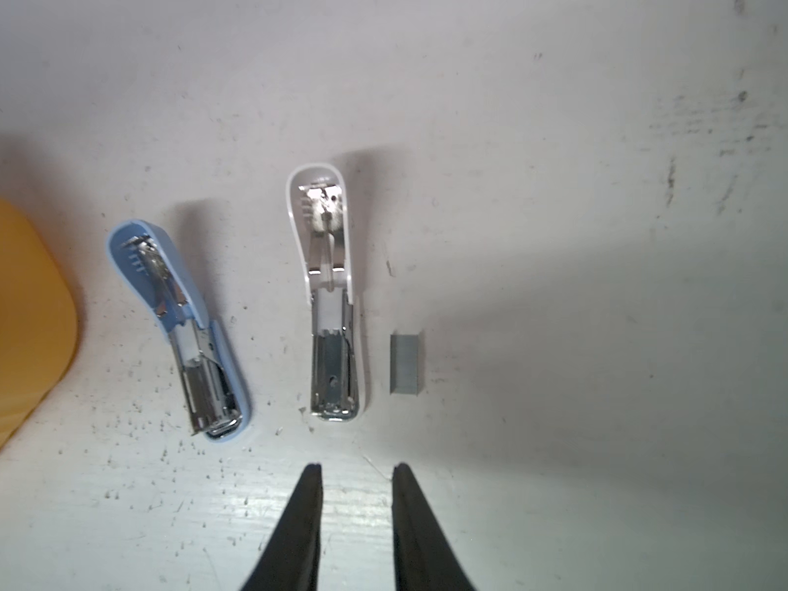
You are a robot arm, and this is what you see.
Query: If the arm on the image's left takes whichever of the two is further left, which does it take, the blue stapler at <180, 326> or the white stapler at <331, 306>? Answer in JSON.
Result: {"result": "the blue stapler"}
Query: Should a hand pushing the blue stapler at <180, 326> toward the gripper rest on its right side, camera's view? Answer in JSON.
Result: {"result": "no"}
